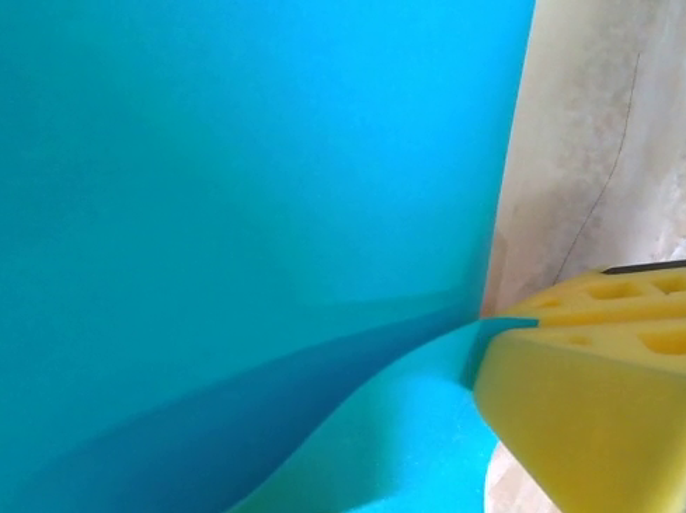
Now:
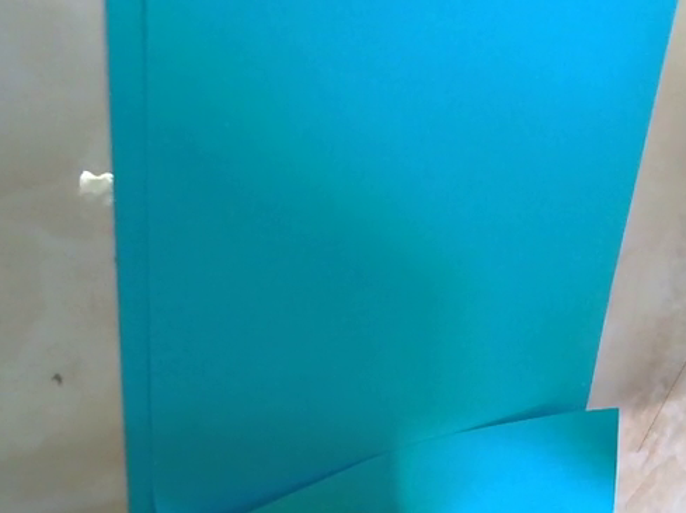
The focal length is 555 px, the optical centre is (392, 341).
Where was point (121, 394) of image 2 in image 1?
out of view
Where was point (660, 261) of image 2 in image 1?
[542, 110]
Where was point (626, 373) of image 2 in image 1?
[507, 255]
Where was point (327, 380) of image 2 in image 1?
[4, 244]
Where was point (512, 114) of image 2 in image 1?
out of view
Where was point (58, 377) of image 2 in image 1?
out of view
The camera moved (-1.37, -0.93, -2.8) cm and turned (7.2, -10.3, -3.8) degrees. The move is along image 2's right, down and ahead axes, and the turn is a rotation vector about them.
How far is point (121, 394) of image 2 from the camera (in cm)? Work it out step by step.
Match in image 1: out of view, so can't triangulate
Estimated depth ≈ 6.2 cm
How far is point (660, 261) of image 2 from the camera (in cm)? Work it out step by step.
Match in image 1: (542, 110)
Lens distortion: small
Without the rotation = (542, 110) rotated by (-7.2, 10.3, 3.8) degrees = (660, 189)
Disparity in y = 189 - 261 = -72 px
Pixels from centre = 189 - 341 = -152 px
Depth = (focal length · move down - pixels from centre · move ahead) / disparity = (555 · (-0.93) - (-152) · (-2.8)) / (-72) = (-516.15 - 425.6) / (-72) = -941.75 / (-72) = 13.1 cm
